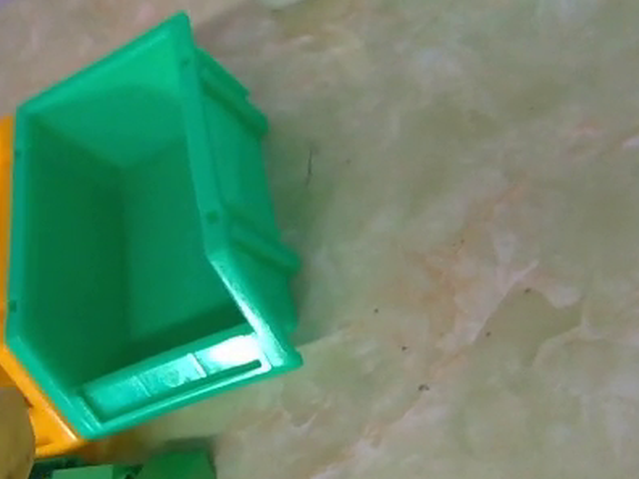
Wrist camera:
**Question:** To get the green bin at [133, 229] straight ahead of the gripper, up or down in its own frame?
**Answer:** down

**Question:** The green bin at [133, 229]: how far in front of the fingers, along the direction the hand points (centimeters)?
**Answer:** 26.3

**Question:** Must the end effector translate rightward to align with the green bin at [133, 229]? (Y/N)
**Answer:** N

